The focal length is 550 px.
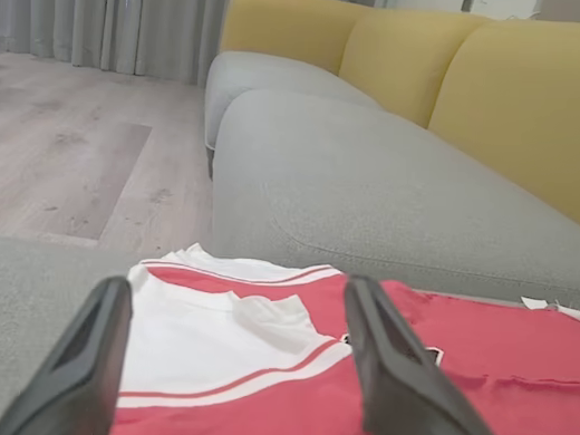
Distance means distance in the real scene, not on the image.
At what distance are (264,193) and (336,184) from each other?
0.10m

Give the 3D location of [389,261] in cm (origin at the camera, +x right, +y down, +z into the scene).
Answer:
(11.3, 5.1, 64.3)

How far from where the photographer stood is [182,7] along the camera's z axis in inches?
137.54

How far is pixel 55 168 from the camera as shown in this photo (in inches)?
64.01

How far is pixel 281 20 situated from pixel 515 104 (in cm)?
171.8

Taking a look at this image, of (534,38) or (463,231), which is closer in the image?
(463,231)

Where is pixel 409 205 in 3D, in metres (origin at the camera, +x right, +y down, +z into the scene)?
(0.159, -0.015, 0.756)

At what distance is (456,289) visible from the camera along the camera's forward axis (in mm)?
660

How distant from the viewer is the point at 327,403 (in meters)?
0.25

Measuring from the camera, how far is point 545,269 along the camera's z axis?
2.300ft

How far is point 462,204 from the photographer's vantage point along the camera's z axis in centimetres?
80.1

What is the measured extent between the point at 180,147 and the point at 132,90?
3.440 feet

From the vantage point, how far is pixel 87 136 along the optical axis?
6.551 feet

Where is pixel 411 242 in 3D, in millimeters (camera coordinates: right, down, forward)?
(144, 31, 674)

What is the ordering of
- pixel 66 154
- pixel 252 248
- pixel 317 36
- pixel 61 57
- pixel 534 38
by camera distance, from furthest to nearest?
pixel 61 57, pixel 317 36, pixel 66 154, pixel 534 38, pixel 252 248

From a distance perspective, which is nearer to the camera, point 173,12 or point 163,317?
point 163,317

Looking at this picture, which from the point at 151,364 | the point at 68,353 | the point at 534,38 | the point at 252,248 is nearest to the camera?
the point at 68,353

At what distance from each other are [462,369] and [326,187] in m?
0.45

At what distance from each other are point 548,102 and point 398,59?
91.8cm

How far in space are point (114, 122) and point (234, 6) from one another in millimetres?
937

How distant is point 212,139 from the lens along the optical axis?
1818 mm

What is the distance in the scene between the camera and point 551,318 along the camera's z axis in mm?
466

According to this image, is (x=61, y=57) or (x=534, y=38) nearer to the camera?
(x=534, y=38)
